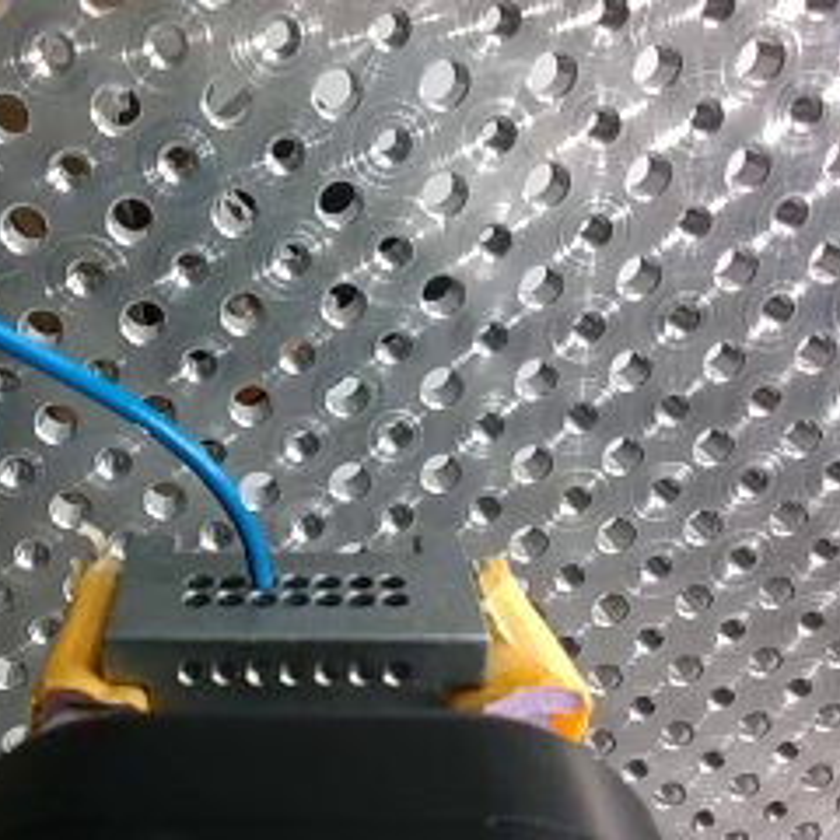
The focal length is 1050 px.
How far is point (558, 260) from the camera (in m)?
0.211
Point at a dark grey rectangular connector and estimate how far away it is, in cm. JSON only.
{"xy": [358, 638], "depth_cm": 11.3}
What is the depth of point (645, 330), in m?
0.219
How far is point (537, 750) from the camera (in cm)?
8.0
